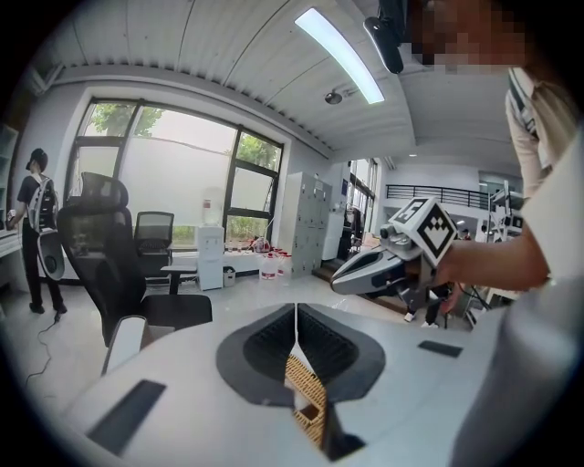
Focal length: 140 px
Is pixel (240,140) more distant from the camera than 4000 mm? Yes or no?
No.
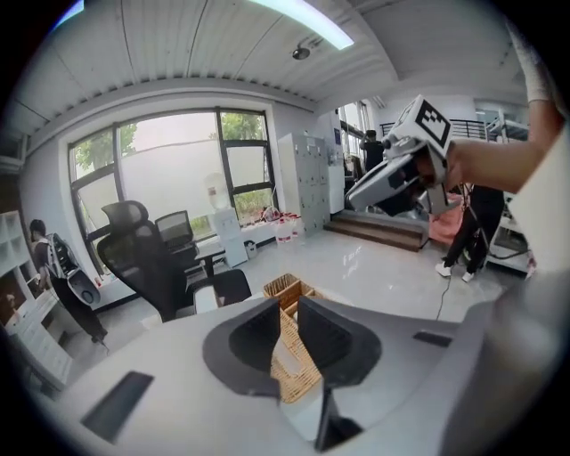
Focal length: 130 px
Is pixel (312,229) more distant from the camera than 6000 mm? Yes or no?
No.
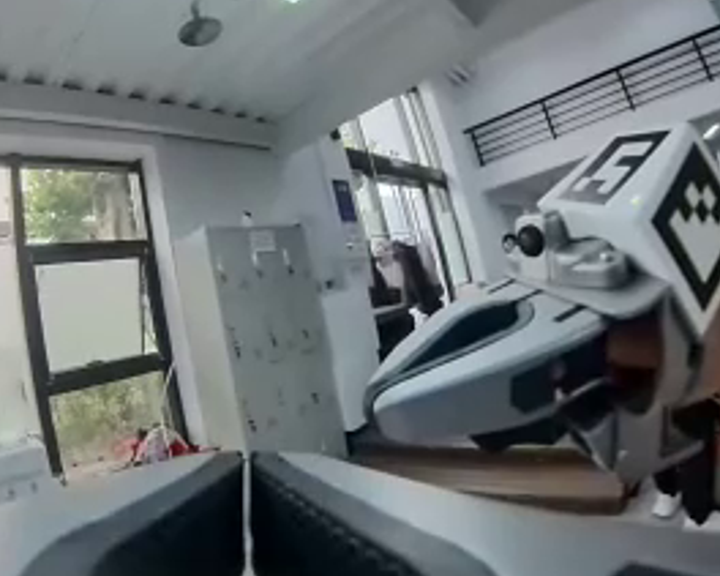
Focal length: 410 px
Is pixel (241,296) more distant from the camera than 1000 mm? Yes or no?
Yes.
